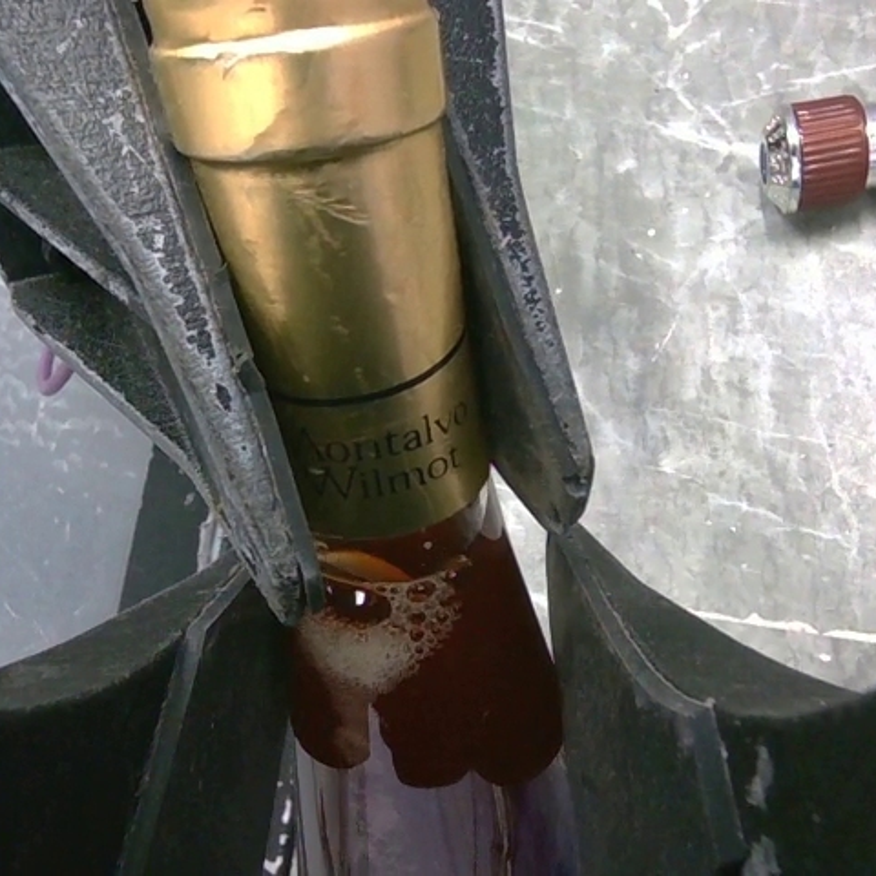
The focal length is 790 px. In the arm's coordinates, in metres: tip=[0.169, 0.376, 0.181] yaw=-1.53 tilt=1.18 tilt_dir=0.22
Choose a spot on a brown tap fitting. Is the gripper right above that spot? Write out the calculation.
Brown tap fitting: at (844, 145)
Spot straight below the gripper: (427, 533)
Gap right in the image ≈ 0.092 m
Gap up in the image ≈ 0.145 m
Image right, in the arm's axes = (cos(yaw), sin(yaw)) = (cos(-1.53), sin(-1.53)) = (0.041, -0.999)
Image up, in the arm's axes = (-sin(yaw), cos(yaw)) = (0.999, 0.041)
Move = gap right · image right + gap up · image up = 0.092 · (0.041, -0.999) + 0.145 · (0.999, 0.041) = (0.149, -0.086) m
New position = tip + move = (0.169, 0.376) + (0.149, -0.086) = (0.318, 0.290) m
Length of the move = √(0.149² + (-0.086)²) = 0.172 m
Lined up (within 0.02 m)? 0.172 ≥ 0.02, so no
